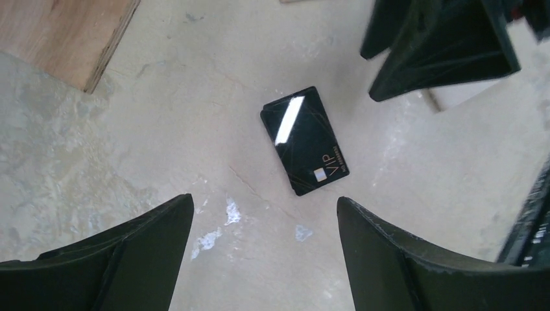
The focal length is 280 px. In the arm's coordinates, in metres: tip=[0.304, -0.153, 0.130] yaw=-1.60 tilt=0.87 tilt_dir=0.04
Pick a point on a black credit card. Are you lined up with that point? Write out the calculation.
Black credit card: pixel (294, 118)
Where the gripper would land if it went straight down: (280, 185)
Gap right in the image ≈ 0.013 m
Gap up in the image ≈ 0.062 m
Image right, in the arm's axes = (cos(yaw), sin(yaw)) = (cos(-1.60), sin(-1.60)) = (-0.029, -1.000)
Image up, in the arm's axes = (-sin(yaw), cos(yaw)) = (1.000, -0.029)
Move = gap right × image right + gap up × image up = 0.013 × (-0.029, -1.000) + 0.062 × (1.000, -0.029) = (0.062, -0.015) m
Target = tip + move = (0.304, -0.153) + (0.062, -0.015) = (0.366, -0.168) m
Length of the move = √(0.062² + (-0.015)²) = 0.064 m
Lined up (within 0.02 m)? 0.064 ≥ 0.02, so no
